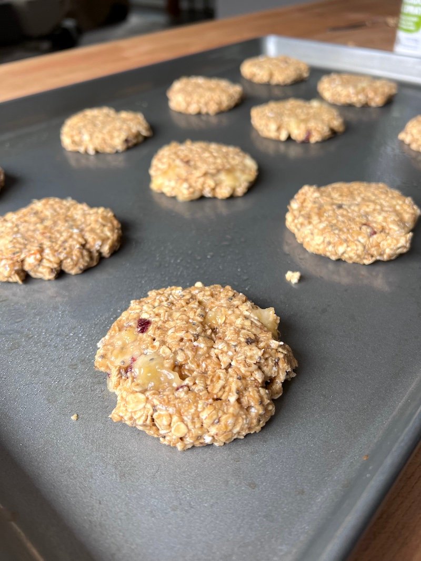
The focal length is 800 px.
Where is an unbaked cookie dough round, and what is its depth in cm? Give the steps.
Location: (196, 365)
Endpoints: (94, 363), (295, 365)
Apparent size = sqrt((295 - 94)**2 + (365 - 363)**2) = 201 px
True size ~ 7.0 cm
Distance = focal length * true size / apparent size = 800 * 7.0 / 201 = 27.9 cm
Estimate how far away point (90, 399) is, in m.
0.282
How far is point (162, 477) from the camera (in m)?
0.259
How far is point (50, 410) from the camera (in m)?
0.279
